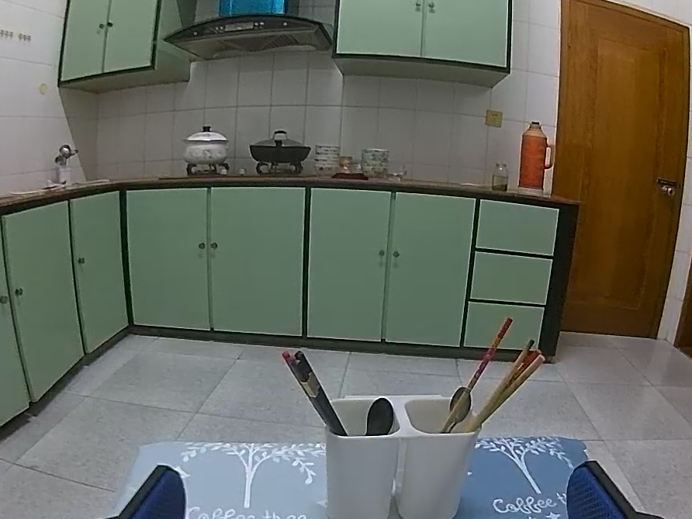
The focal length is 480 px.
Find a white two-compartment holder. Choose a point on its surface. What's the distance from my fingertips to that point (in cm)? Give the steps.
Where the fingertips would meet: pixel (374, 453), depth ≈ 13.1 cm
White two-compartment holder: pixel (420, 465), depth ≈ 45.2 cm
Ahead = object depth - fingertip depth = 45.2 - 13.1 = 32.1 cm
Right of the fingertips ≈ 4.5 cm
Down from the fingertips ≈ 9.8 cm
Distance = √(ahead² + right² + down²) = √(32.1² + 4.5² + 9.8²) = 33.9 cm
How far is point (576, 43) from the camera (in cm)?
214.1
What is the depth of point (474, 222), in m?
2.002
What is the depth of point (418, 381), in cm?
198.6
